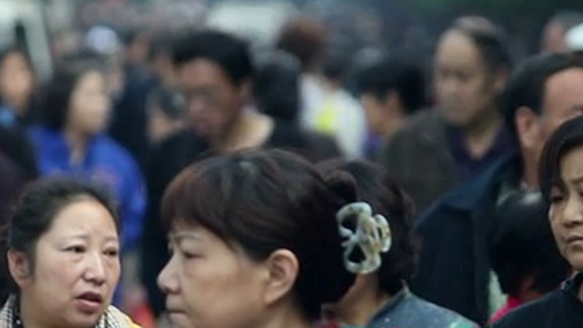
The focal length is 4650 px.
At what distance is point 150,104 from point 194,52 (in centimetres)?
1694

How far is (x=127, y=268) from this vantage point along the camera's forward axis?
31267mm

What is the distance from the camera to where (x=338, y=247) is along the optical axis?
8.77 meters

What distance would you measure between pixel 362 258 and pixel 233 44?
10449 millimetres

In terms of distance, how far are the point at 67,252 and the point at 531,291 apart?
1411 mm

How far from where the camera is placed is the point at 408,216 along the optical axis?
1228cm

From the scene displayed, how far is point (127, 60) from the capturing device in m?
51.7

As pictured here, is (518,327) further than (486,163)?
No

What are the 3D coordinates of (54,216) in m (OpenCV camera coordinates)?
(-0.62, 0.14, 12.23)

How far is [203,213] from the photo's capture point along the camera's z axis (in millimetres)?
8480

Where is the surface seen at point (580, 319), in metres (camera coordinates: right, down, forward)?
(0.66, 0.35, 10.54)

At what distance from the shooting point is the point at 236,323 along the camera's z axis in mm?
8501

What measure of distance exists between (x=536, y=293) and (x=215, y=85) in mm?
6511

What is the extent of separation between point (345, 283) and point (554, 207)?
237 centimetres

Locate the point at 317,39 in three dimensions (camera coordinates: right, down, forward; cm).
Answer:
(19, -89, 3346)

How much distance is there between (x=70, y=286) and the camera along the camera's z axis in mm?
11869

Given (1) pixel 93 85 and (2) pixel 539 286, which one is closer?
(2) pixel 539 286

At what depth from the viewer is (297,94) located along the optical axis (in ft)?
76.2

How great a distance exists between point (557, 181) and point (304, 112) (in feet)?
73.3

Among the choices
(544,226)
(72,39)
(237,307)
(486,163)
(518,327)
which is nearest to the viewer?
(237,307)

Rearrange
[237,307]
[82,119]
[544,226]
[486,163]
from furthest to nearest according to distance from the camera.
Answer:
1. [82,119]
2. [486,163]
3. [544,226]
4. [237,307]

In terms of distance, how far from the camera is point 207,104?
62.8ft

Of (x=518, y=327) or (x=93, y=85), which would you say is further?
(x=93, y=85)
